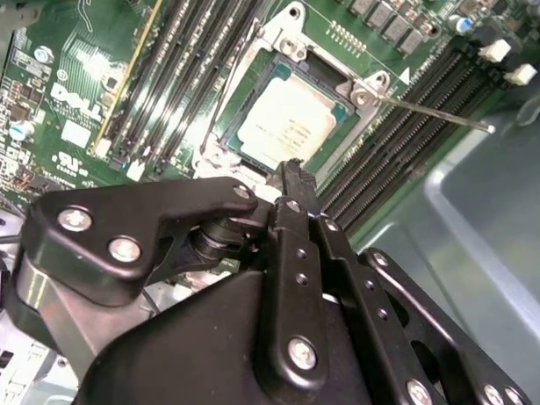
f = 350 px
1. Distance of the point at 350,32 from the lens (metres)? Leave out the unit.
0.168
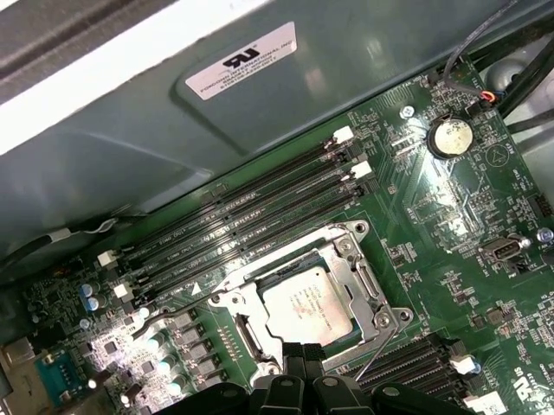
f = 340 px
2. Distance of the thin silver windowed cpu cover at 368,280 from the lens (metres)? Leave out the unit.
0.188
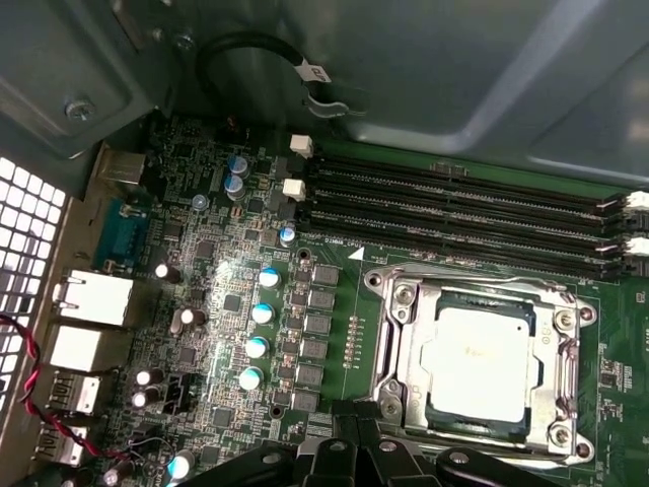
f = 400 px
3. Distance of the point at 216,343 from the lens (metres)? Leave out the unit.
0.168
